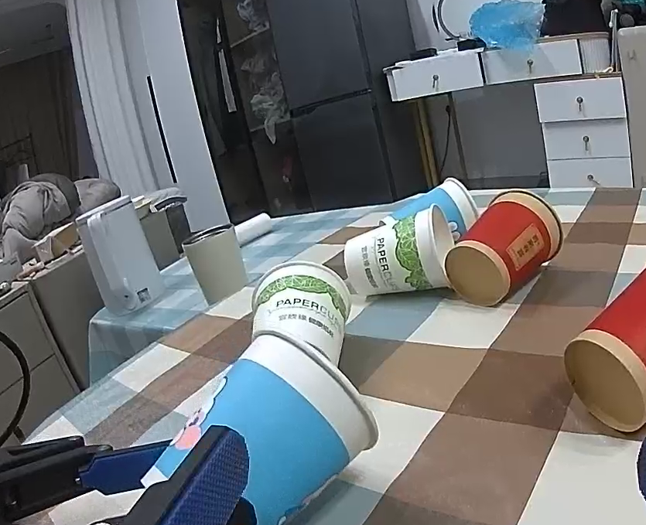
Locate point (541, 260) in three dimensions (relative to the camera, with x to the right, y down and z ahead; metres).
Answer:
(0.186, -0.004, 0.376)

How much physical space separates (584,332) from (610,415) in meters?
0.046

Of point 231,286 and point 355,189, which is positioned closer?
point 231,286

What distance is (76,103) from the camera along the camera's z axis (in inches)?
164.25

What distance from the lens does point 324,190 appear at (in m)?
3.095

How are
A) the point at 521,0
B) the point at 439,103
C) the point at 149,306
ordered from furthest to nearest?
the point at 439,103 → the point at 521,0 → the point at 149,306

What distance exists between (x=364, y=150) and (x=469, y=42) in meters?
0.899

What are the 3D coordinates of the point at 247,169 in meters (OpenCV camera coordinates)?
(-0.626, -0.745, 3.781)

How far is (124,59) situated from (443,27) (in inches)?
114.53

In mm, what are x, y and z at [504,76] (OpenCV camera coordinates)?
(833, -922, 2059)

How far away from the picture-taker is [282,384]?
186 mm

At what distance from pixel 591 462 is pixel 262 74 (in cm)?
352.0

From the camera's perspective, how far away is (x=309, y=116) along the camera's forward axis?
2.944 metres

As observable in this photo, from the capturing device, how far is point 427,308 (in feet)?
1.308

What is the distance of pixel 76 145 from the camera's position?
4.279m

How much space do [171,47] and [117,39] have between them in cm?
69.4

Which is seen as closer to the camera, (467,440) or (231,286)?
(467,440)

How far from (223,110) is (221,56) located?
1.470 feet

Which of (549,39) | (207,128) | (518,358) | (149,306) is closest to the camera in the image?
(518,358)

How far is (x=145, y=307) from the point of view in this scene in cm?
104.1

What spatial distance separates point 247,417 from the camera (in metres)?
0.182

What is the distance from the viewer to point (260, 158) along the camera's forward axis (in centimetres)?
367.8

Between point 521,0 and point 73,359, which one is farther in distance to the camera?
point 521,0
